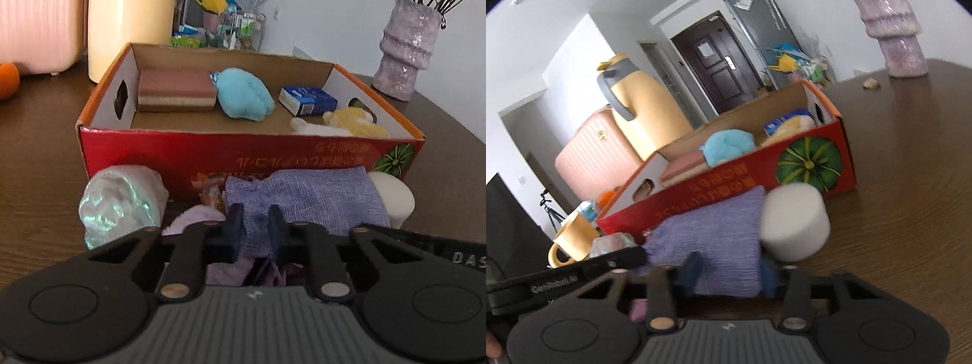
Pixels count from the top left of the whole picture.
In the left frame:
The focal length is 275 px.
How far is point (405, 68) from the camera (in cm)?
55.4
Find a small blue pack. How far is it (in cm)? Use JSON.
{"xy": [308, 100], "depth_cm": 38.6}
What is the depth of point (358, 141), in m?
0.227
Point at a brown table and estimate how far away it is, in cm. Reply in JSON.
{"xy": [38, 191], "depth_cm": 18.5}
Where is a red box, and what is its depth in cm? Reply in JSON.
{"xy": [222, 148], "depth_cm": 19.5}
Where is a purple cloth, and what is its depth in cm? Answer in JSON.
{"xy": [306, 195], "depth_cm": 17.1}
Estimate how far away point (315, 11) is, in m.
1.335
